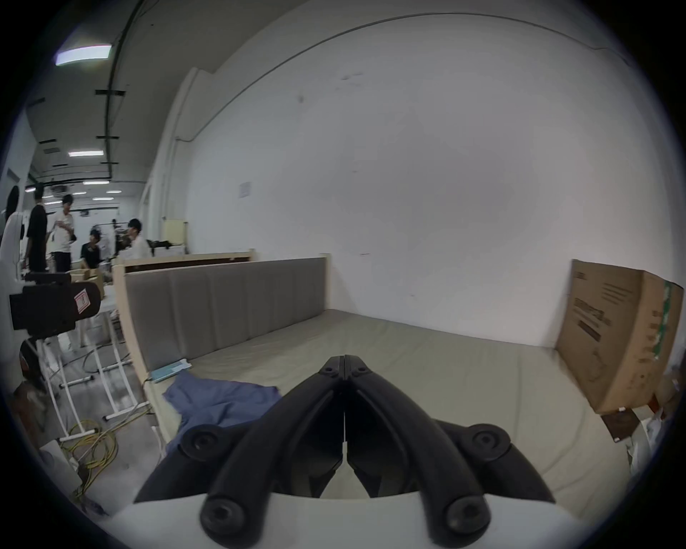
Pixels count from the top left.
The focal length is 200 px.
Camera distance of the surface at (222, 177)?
Roughly 207.9 centimetres from the viewpoint.
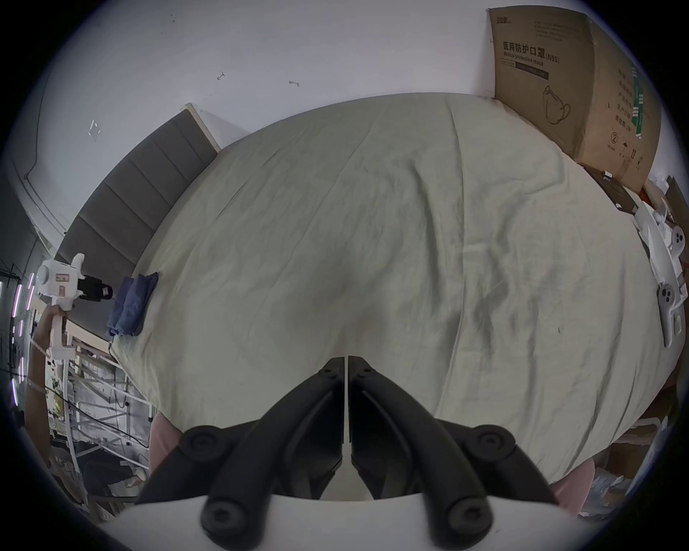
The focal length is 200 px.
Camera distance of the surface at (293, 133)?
Roughly 57.3 centimetres from the viewpoint.
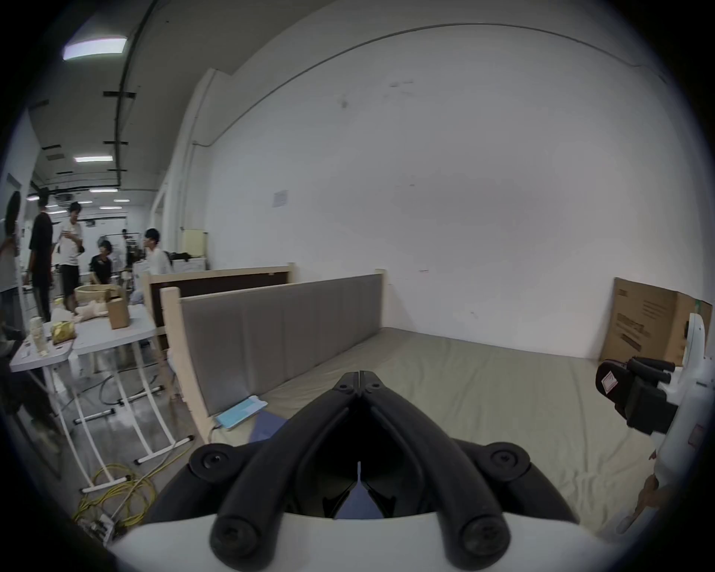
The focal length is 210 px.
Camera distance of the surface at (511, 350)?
Roughly 94.7 centimetres from the viewpoint.
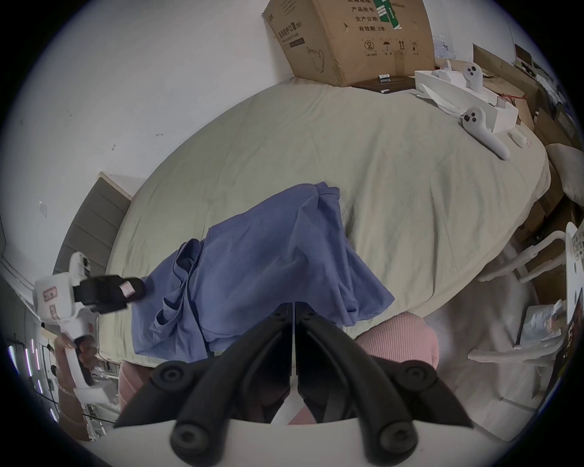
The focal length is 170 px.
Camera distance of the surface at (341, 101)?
Roughly 35.8 centimetres from the viewpoint.
